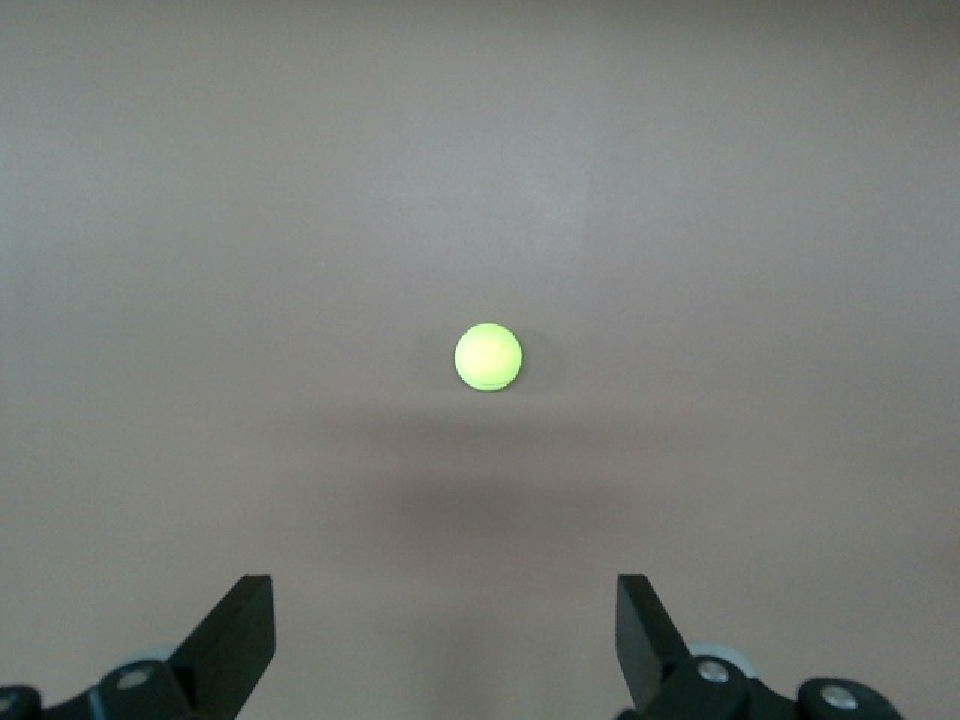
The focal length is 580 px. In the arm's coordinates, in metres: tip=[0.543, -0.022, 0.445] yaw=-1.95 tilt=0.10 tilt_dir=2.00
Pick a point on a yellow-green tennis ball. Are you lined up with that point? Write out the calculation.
Yellow-green tennis ball: at (488, 356)
Going straight down, the gripper lands at: (503, 363)
Error right in the picture ~ -0.015 m
Error up in the picture ~ 0.007 m
Picture right, in the arm's axes = (cos(yaw), sin(yaw)) = (cos(-1.95), sin(-1.95)) = (-0.370, -0.929)
Picture up, in the arm's axes = (-sin(yaw), cos(yaw)) = (0.929, -0.370)
Move = error right * picture right + error up * picture up = -0.015 * (-0.370, -0.929) + 0.007 * (0.929, -0.370) = (0.012, 0.011) m
New position = tip + move = (0.543, -0.022) + (0.012, 0.011) = (0.555, -0.011) m
Length of the move = sqrt(0.012**2 + 0.011**2) = 0.016 m
Lined up (within 0.02 m)? 0.016 < 0.02, so yes
